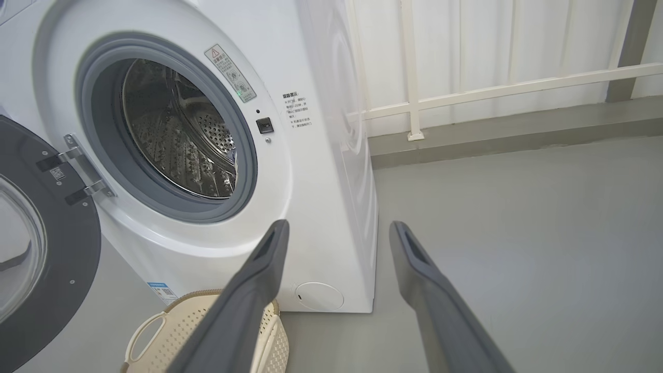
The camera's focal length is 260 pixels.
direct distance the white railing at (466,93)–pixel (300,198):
99.5 cm.
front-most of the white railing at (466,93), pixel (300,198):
Pixel (300,198).
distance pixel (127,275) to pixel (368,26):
128.9 cm.
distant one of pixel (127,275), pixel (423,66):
Pixel (423,66).
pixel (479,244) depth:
65.9 cm.
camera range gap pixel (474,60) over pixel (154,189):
51.0 cm.
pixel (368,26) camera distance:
99.7 cm.
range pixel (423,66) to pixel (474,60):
20.3 cm.
